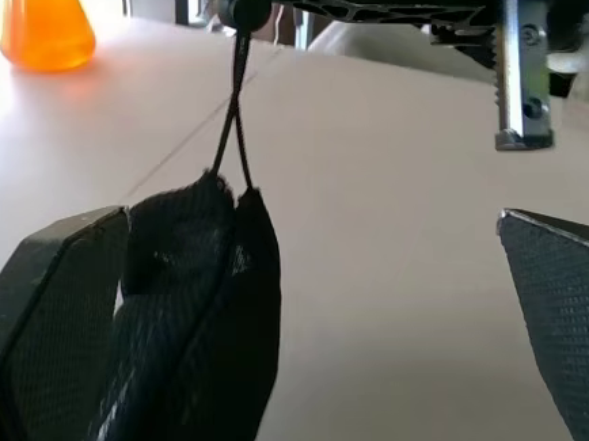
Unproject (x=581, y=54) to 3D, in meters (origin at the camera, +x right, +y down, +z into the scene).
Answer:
(0.090, -0.052, 0.169)

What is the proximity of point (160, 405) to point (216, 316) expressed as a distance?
0.021m

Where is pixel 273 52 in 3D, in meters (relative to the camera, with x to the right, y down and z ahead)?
(-0.025, -0.200, 0.624)

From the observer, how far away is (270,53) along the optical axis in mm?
623

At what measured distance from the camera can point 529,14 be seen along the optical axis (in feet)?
0.481

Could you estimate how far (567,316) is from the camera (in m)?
0.083

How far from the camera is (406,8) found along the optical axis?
0.161 meters

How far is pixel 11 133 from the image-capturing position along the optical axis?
0.419 metres

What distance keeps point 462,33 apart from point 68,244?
152mm

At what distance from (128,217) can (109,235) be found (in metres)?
0.018

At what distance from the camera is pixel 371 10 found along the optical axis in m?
0.163

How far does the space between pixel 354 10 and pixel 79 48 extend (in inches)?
17.88

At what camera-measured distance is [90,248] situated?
8.2cm

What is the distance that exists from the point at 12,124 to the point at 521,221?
1.450 feet

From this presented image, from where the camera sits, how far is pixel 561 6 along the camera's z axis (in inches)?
5.91

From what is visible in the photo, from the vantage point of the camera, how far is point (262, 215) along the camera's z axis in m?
0.144

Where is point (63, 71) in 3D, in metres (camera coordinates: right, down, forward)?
(-0.237, -0.153, 0.524)
